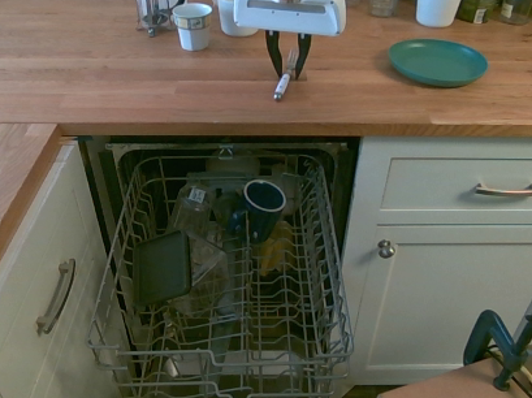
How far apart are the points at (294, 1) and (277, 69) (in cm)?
14.3
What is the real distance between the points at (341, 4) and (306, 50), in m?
0.106
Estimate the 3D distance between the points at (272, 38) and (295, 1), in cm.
8.7
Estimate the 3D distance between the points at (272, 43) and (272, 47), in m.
0.008
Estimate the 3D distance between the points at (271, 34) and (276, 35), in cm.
1.0
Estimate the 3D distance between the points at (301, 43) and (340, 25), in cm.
8.5
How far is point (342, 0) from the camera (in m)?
0.864
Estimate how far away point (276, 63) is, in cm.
97.1
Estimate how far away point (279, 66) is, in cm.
98.6
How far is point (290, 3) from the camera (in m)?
0.880
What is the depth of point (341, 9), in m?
0.860
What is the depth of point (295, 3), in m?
0.876
